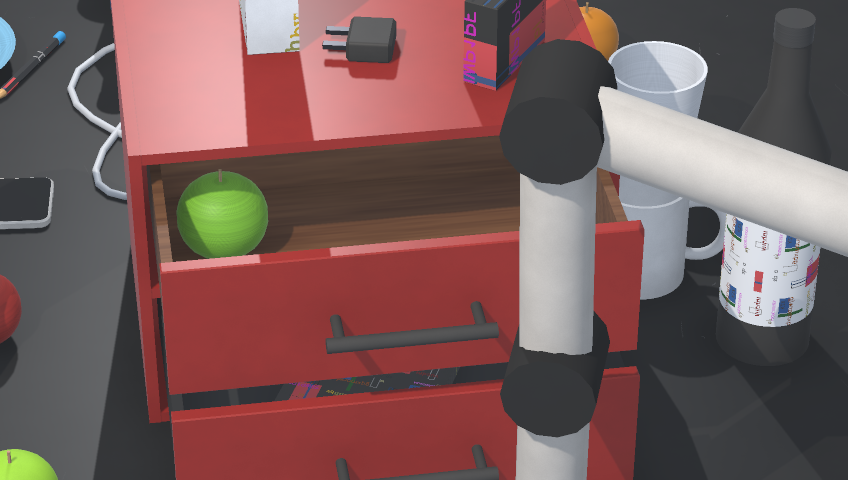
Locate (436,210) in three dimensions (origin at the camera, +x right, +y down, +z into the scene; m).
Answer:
(0.010, -0.023, 1.933)

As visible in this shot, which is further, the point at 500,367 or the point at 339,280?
the point at 500,367

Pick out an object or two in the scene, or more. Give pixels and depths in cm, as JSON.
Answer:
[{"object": "charger", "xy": [365, 39], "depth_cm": 188.2}]

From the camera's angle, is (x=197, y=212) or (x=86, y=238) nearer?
(x=197, y=212)

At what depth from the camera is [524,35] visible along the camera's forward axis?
6.150ft

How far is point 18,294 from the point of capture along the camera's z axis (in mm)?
2000

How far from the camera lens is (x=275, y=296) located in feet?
5.622

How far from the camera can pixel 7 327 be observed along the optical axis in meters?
1.982

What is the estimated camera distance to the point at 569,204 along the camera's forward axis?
1.560m

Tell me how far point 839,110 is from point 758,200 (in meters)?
0.814

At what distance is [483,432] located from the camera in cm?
179.7

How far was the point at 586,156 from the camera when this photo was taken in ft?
4.991

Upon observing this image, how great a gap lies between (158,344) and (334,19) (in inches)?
11.80

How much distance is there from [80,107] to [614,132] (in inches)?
34.86

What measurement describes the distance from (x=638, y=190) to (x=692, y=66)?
0.149 m

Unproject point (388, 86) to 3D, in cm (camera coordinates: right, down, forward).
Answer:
(-2.7, -11.6, 186.1)

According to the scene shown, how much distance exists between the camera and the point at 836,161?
7.313 feet

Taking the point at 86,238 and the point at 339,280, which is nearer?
the point at 339,280
